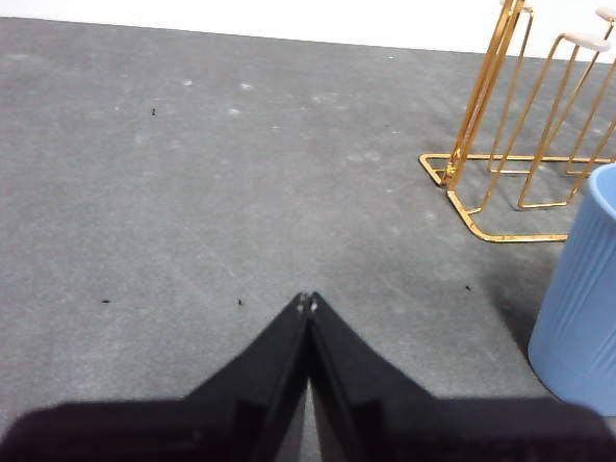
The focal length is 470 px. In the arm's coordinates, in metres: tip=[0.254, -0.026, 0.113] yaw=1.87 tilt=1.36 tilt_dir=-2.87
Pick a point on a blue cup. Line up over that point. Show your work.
Blue cup: at (581, 347)
Spot straight below the gripper: below the image
Error right in the image ≈ 0.140 m
Error up in the image ≈ 0.057 m
Image right, in the arm's axes = (cos(yaw), sin(yaw)) = (cos(1.87), sin(1.87)) = (-0.295, 0.956)
Image up, in the arm's axes = (-sin(yaw), cos(yaw)) = (-0.956, -0.295)
Move = error right * image right + error up * image up = 0.140 * (-0.295, 0.956) + 0.057 * (-0.956, -0.295) = (-0.096, 0.117) m
Target = tip + move = (0.254, -0.026) + (-0.096, 0.117) = (0.158, 0.091) m
Distance to move = sqrt((-0.096)^2 + 0.117^2) = 0.151 m
Lined up before moving (within 0.02 m)? 0.151 >= 0.02, so no
